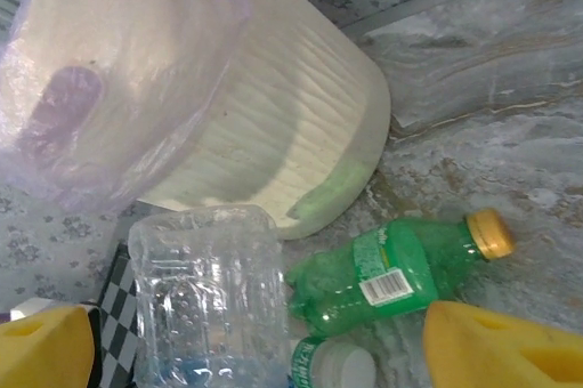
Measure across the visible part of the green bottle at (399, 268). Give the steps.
Physical span: about 5.7 cm
Opposite edges: (384, 226), (414, 310)
Apparent span = sqrt((414 - 384)^2 + (310 - 226)^2) = 89 px
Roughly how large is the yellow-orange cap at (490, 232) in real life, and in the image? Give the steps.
Physical span: about 3.0 cm
Opposite edges: (479, 210), (502, 256)
Apparent span = sqrt((502 - 479)^2 + (256 - 210)^2) = 51 px
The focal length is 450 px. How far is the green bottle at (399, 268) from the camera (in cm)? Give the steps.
Distance from the camera = focal length * physical span / apparent span = 450 * 5.7 / 89 = 28.8 cm
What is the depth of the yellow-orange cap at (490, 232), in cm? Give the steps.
Distance from the camera = focal length * physical span / apparent span = 450 * 3.0 / 51 = 26.5 cm
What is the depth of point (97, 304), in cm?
67.9
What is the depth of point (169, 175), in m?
0.32
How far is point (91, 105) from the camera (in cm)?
26.1
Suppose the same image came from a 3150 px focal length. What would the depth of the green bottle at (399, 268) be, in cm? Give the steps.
Distance from the camera = focal length * physical span / apparent span = 3150 * 5.7 / 89 = 201.7 cm
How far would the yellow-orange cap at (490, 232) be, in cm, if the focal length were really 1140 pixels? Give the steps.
Distance from the camera = focal length * physical span / apparent span = 1140 * 3.0 / 51 = 67.1 cm
